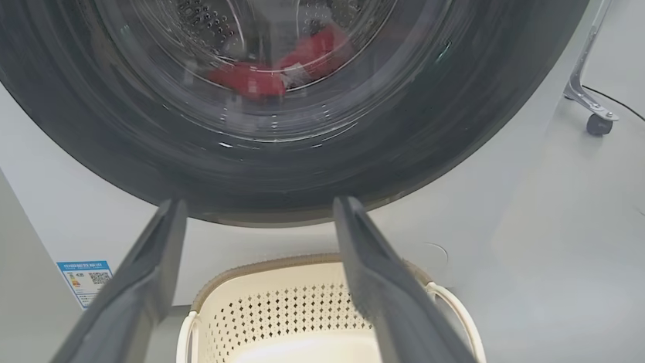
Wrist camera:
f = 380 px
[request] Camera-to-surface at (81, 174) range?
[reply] 35.8 centimeters
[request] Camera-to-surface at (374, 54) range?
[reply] 35.2 centimeters
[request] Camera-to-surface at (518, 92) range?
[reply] 33.9 centimeters
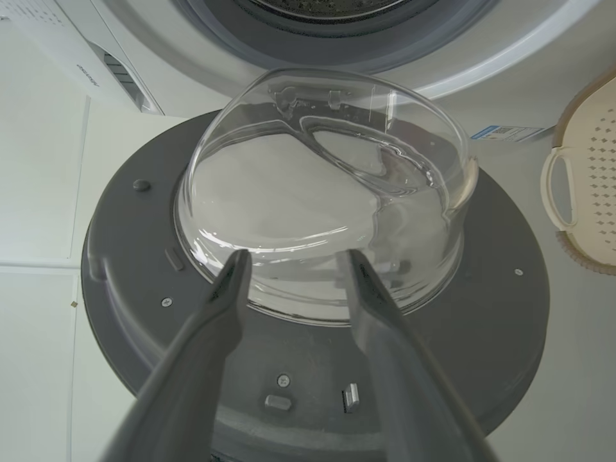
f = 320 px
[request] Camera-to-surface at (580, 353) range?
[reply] 50.9 centimeters
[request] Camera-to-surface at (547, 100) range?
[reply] 40.0 centimeters
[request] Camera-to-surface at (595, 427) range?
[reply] 45.1 centimeters
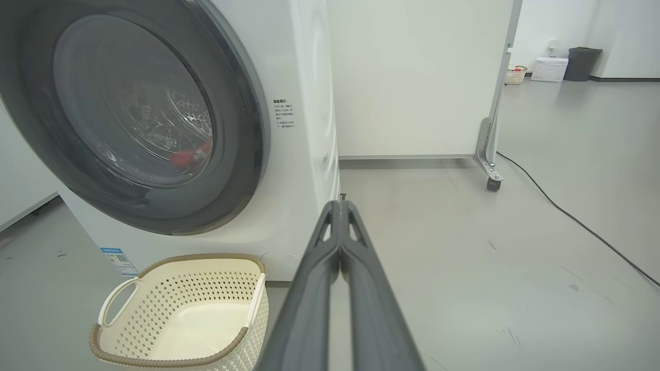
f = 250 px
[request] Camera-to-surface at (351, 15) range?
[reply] 80.1 centimeters
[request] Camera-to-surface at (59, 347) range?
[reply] 51.9 centimeters
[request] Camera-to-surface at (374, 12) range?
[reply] 78.9 centimeters
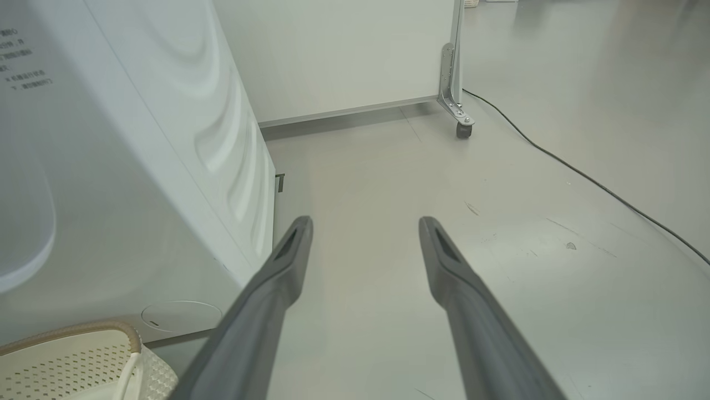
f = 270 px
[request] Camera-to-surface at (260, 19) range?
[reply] 65.4 centimeters
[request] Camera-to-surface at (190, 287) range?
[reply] 34.9 centimeters
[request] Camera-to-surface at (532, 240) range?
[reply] 53.1 centimeters
